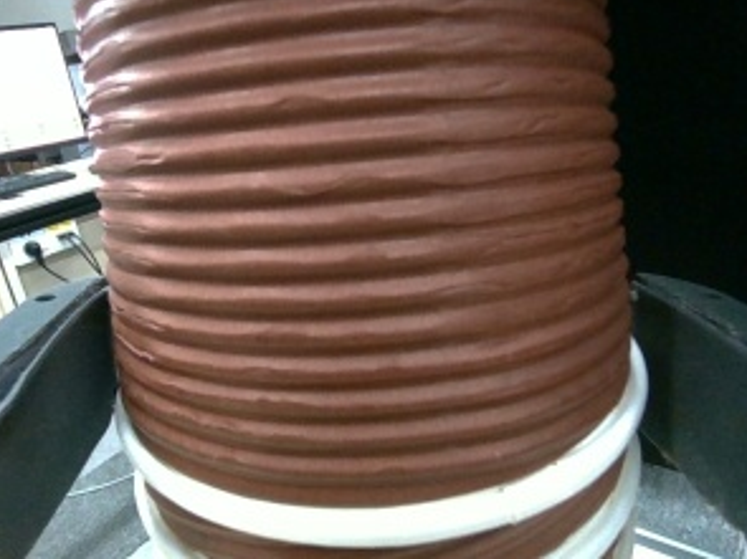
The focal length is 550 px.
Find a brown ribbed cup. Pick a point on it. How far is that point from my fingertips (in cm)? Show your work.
Where the fingertips would meet: pixel (370, 292), depth ≈ 11.4 cm
Brown ribbed cup: pixel (353, 122), depth ≈ 5.0 cm
Ahead = object depth - fingertip depth = 5.0 - 11.4 = -6.4 cm
Right of the fingertips ≈ -0.7 cm
Down from the fingertips ≈ -2.0 cm
Total distance = √(ahead² + right² + down²) = √((-6.4)² + (-0.7)² + (-2.0)²) = 6.7 cm
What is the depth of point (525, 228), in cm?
5.4
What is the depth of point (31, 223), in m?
0.92
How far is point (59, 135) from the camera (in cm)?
168.0
